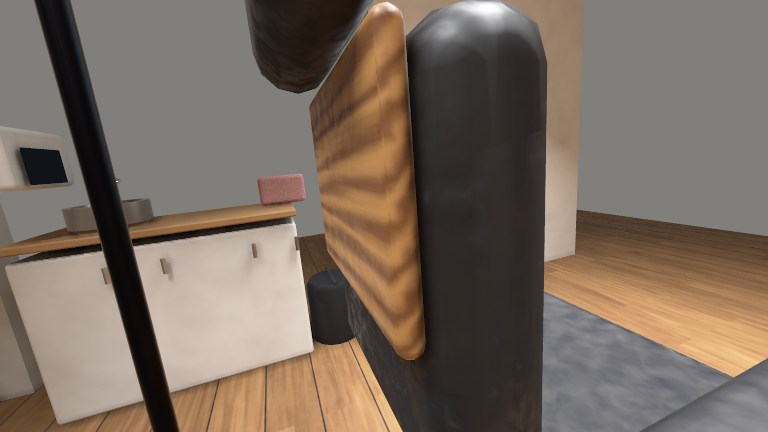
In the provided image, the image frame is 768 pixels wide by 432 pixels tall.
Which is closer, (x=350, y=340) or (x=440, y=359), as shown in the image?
(x=440, y=359)

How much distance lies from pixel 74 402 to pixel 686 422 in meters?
2.352

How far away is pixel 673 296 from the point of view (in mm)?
2234

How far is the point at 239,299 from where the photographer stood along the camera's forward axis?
1729 mm

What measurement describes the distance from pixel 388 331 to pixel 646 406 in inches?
23.19

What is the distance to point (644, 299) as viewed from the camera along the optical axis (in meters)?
2.228

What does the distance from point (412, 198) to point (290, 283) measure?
1655 millimetres

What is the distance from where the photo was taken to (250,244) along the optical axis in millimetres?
1705

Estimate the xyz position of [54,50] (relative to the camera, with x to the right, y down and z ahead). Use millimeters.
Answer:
(-729, -366, 670)

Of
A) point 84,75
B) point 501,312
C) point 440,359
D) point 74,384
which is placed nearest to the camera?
point 501,312

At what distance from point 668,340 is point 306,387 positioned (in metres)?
2.094

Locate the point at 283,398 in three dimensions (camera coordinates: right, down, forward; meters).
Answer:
(-0.525, 0.954, 1.583)

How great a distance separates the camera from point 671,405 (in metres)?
0.587

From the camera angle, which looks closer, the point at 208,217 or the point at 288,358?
the point at 208,217

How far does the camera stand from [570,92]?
287.8 cm

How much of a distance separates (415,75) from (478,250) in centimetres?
18.9

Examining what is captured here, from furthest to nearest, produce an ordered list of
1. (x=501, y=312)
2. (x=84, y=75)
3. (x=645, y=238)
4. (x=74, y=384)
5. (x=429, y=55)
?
1. (x=645, y=238)
2. (x=74, y=384)
3. (x=84, y=75)
4. (x=501, y=312)
5. (x=429, y=55)

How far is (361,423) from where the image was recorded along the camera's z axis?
1392mm

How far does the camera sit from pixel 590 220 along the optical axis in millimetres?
4516

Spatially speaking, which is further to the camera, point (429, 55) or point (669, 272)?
point (669, 272)

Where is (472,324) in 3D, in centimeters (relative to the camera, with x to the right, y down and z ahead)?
(9.6, 11.8, 32.9)

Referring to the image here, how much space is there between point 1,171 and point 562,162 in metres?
3.745

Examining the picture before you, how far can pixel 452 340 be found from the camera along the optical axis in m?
0.343
